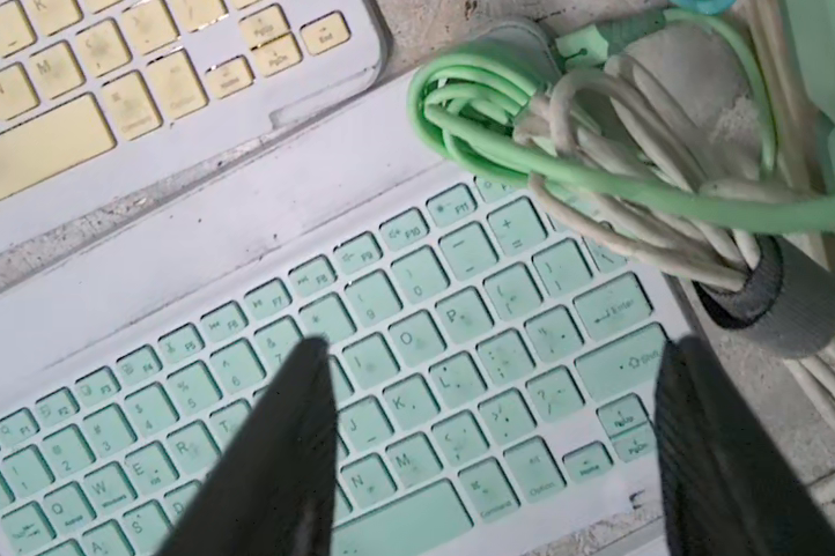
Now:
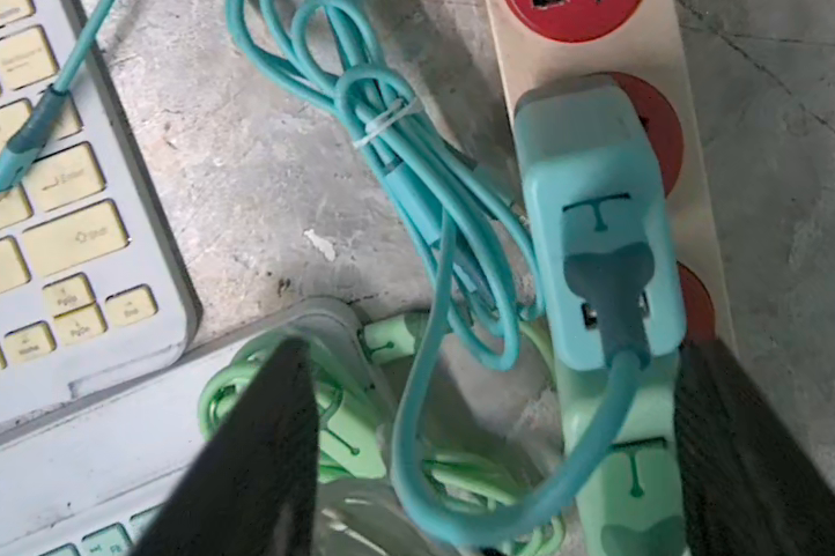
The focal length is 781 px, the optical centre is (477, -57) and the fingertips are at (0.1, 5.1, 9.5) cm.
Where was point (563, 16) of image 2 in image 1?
out of view
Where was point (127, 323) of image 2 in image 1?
[323, 49]
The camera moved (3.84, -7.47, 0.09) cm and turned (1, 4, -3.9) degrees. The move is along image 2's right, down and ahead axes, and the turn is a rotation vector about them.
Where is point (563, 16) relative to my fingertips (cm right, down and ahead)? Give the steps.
Match in image 1: out of view, so can't triangulate
Depth ≈ 19.1 cm
Right of the camera = (x - centre x) * depth / focal length = (563 - 477) * 19.1 / 781 = 2.1 cm
Down from the camera = (y - centre y) * depth / focal length = (16 - (-57)) * 19.1 / 781 = 1.8 cm
From the fingertips = (right, down, depth) - fingertips = (2.1, 1.8, 19.1) - (0.1, 5.1, 9.5) = (2.0, -3.3, 9.6) cm
Would closing now pinch that exact spot? no
